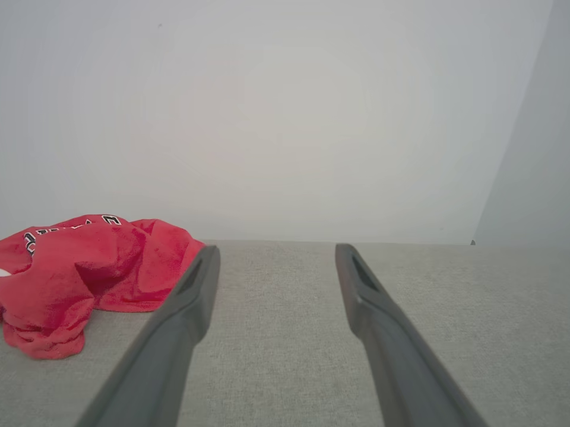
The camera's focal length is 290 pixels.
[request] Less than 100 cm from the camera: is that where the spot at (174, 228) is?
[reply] Yes
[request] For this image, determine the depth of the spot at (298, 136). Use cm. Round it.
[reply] Approx. 60 cm
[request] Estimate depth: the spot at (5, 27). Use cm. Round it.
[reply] Approx. 44 cm
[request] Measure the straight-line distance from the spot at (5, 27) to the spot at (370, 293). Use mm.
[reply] Approx. 683 mm
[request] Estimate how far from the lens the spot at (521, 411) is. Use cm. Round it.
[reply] Approx. 23 cm
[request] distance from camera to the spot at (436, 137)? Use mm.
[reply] Approx. 645 mm
